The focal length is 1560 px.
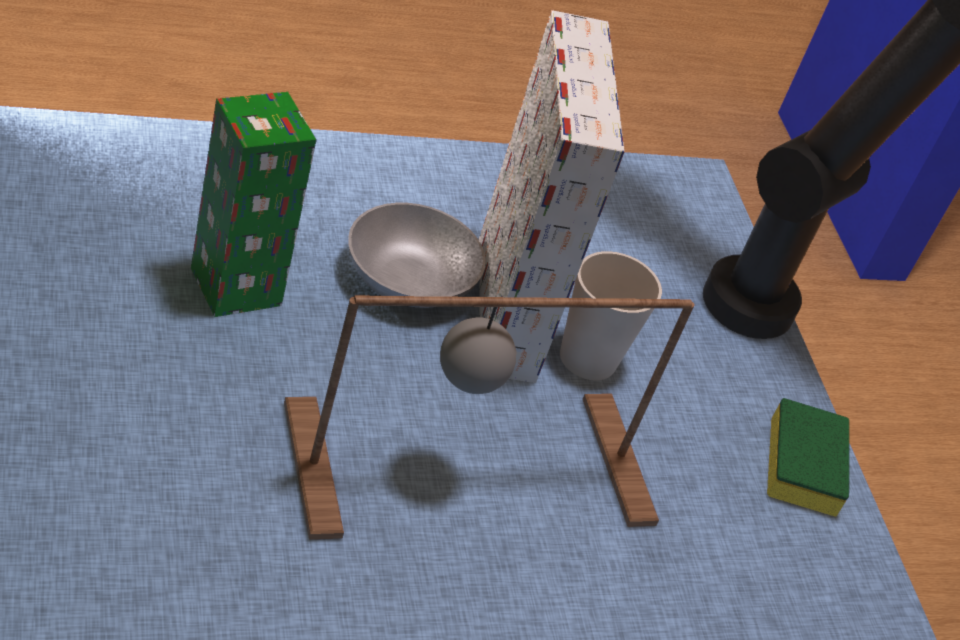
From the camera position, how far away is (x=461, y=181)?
1.774 m

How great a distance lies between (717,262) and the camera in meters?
1.727

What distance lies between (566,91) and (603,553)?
42.3cm

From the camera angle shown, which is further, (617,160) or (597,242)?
(597,242)

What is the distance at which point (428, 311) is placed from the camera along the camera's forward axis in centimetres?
160.9

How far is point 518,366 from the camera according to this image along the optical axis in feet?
5.097

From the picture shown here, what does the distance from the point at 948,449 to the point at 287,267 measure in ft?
5.569

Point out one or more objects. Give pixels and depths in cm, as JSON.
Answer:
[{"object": "box", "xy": [552, 183], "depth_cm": 139.1}, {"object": "sponge", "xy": [809, 457], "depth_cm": 154.2}]

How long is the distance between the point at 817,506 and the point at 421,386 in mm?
406

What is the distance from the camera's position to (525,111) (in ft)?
5.096

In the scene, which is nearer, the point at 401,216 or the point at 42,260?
the point at 42,260

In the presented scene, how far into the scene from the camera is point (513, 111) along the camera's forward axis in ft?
10.703

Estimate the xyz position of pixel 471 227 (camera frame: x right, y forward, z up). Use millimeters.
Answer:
(-9, 1721, 102)

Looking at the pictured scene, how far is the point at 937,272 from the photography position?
3213mm

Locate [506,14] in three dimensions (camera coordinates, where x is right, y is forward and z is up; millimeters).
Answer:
(60, 3522, 689)

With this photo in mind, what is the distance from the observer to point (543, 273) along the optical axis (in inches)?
57.74

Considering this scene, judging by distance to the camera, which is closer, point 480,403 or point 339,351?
point 339,351

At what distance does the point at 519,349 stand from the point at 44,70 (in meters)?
1.773
